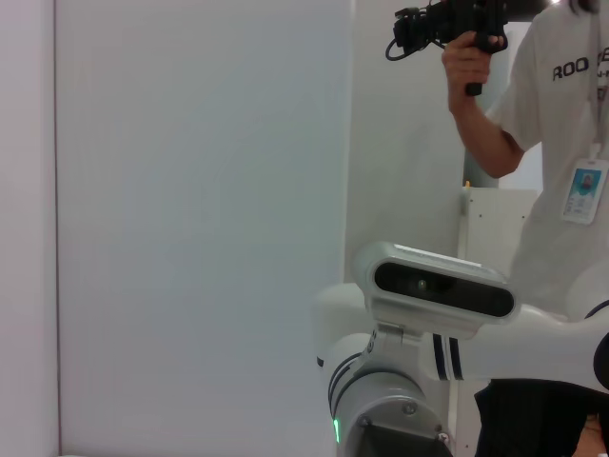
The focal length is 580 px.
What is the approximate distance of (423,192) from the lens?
5.800ft

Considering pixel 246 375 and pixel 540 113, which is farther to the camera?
pixel 540 113

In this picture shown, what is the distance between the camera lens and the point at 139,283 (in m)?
0.77

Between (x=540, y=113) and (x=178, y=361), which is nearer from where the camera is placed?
(x=178, y=361)

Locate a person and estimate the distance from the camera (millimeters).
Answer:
[561,143], 906 millimeters

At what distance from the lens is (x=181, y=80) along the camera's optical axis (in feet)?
2.42

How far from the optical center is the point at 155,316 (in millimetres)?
777

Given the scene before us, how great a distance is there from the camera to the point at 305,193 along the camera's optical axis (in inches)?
29.30

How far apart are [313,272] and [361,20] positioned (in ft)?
3.98

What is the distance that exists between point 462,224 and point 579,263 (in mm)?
904

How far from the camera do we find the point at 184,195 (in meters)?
0.75

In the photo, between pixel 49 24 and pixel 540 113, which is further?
pixel 540 113

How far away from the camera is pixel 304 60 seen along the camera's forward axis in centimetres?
72.8

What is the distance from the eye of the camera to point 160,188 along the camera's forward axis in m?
0.76

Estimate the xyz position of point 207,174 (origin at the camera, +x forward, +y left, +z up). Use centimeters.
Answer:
(74.9, 11.7, 7.4)

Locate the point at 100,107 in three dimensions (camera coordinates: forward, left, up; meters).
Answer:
(0.751, 0.254, 0.160)

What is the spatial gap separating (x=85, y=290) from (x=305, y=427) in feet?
1.14

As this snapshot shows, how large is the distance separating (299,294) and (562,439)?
60.9 centimetres
